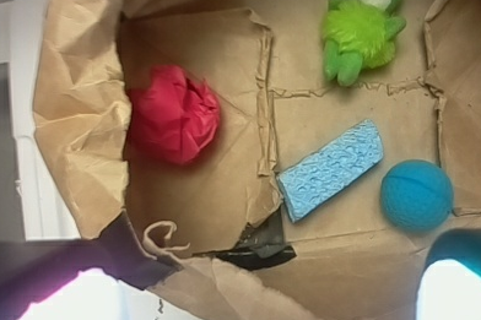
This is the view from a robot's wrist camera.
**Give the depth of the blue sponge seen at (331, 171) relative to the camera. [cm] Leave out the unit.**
23.5

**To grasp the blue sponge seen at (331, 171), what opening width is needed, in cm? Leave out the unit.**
2.7

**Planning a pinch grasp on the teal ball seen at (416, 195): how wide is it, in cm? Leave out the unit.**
3.8

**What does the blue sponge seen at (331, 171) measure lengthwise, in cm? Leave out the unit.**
6.7

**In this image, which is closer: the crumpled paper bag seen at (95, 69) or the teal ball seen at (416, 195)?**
crumpled paper bag

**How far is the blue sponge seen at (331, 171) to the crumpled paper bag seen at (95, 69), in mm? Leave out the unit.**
139

